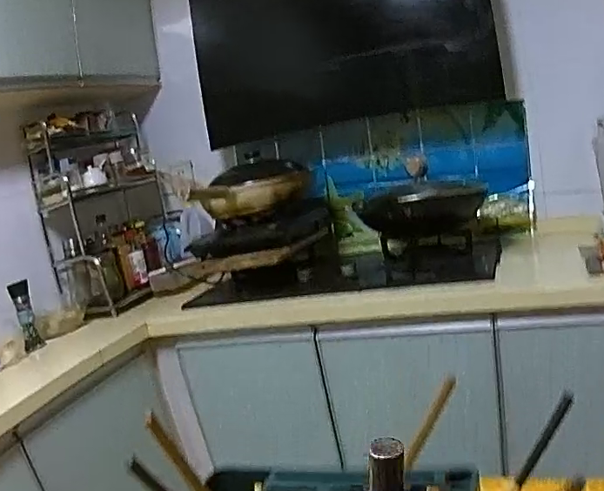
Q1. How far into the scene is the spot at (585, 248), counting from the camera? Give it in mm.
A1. About 1135mm from the camera.

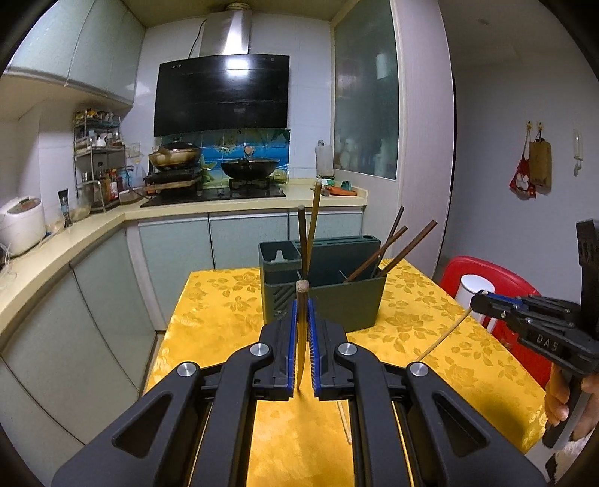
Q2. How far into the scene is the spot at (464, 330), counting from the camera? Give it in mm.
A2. About 375mm from the camera.

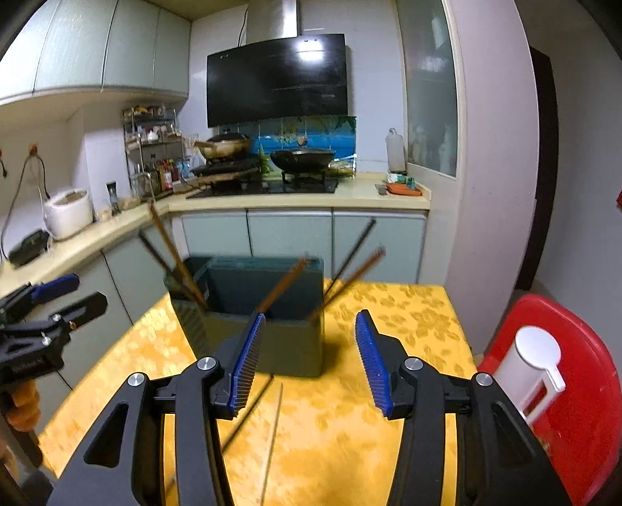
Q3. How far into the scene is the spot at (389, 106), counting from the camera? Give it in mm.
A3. About 1197mm from the camera.

